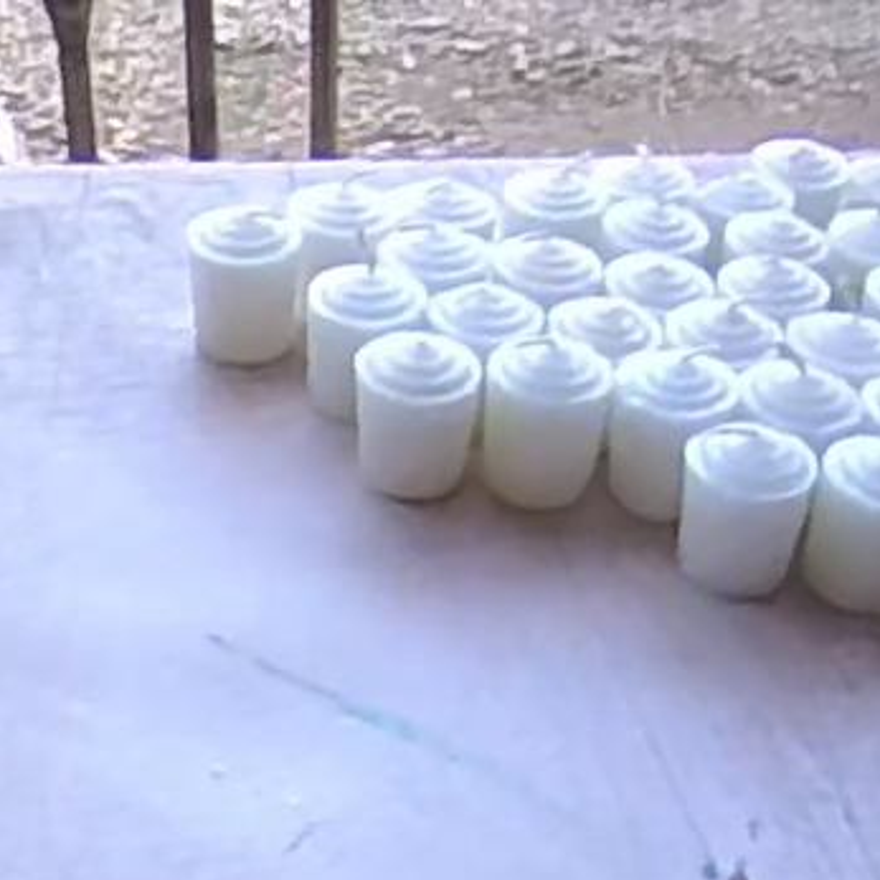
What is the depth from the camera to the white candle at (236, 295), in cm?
56.7
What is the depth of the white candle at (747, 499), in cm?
49.3
